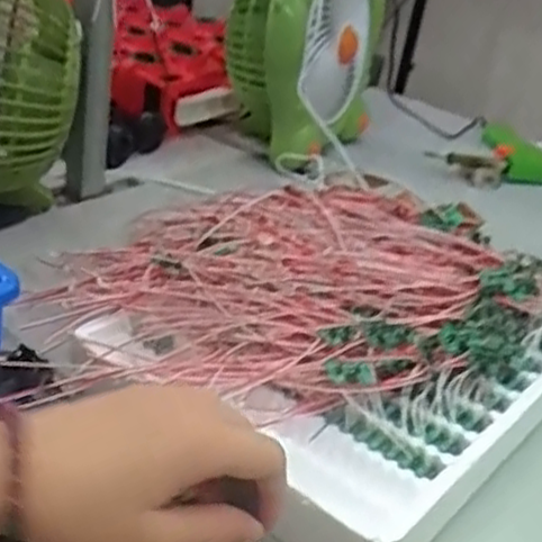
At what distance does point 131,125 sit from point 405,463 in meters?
0.605

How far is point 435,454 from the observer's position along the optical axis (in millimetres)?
492

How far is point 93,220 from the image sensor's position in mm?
763

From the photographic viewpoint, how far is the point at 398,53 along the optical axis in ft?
8.564

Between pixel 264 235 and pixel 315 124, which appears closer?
pixel 264 235

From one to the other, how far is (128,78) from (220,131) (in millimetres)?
139

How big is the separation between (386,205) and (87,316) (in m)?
0.288

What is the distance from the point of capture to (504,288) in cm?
62.4

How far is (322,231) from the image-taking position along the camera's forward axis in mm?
632

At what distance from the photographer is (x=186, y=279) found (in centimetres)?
55.5

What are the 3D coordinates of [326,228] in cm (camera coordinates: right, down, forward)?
(4.3, -3.2, 63.5)

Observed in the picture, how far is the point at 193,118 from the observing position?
1047 millimetres

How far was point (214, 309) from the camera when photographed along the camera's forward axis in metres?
0.546

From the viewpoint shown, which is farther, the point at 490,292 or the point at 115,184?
the point at 115,184

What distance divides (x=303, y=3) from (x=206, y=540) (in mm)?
698

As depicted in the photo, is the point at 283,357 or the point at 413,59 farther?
the point at 413,59

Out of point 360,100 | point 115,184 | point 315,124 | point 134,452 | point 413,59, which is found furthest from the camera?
point 413,59

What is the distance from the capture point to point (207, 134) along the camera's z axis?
3.486 feet

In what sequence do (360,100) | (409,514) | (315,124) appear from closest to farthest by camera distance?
(409,514) → (315,124) → (360,100)

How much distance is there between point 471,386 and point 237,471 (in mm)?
272

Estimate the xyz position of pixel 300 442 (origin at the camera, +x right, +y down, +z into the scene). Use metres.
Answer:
(0.018, 0.104, 0.484)

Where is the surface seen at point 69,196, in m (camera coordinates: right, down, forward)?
(-0.211, -0.078, 0.833)

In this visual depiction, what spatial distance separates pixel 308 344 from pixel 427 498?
128 mm
